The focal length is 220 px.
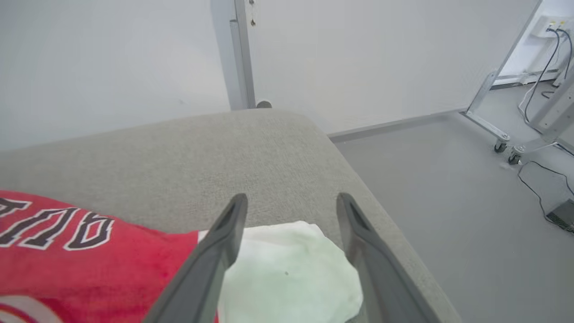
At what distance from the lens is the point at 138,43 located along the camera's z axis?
1.302 feet

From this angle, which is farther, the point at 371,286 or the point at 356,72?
the point at 356,72

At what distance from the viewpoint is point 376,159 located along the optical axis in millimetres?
869

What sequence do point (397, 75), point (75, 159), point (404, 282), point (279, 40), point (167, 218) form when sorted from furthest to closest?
1. point (397, 75)
2. point (279, 40)
3. point (75, 159)
4. point (167, 218)
5. point (404, 282)

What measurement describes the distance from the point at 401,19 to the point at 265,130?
574 mm

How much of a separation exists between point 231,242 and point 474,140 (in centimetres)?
119.7

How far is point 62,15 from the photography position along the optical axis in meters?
0.33

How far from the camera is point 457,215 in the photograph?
69.6 centimetres

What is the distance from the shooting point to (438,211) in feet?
2.32

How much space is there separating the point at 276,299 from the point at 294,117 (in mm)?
294

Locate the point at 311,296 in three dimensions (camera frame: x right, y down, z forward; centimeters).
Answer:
(1.9, 10.0, 16.3)

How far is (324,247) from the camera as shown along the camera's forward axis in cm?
17.7

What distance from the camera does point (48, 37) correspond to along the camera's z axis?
1.115ft

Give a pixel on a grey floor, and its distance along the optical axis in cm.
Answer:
[448,179], 79.5 cm

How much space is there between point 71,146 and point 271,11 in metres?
0.47

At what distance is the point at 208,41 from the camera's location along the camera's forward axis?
1.438 ft

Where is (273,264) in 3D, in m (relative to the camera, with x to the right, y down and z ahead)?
(-0.010, 0.077, 0.166)

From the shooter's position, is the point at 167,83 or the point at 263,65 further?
the point at 263,65
